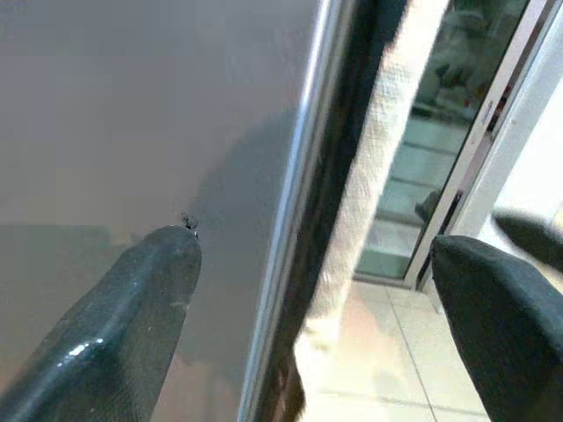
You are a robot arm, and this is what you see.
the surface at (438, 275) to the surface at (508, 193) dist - 132.4 cm
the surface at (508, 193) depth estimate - 119.6 cm
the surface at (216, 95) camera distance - 12.9 cm
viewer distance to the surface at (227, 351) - 19.7 cm
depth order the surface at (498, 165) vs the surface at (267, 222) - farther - the surface at (498, 165)
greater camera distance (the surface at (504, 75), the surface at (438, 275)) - the surface at (504, 75)
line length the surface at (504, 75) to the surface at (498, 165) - 29.5 cm
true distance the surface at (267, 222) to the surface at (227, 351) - 8.7 cm
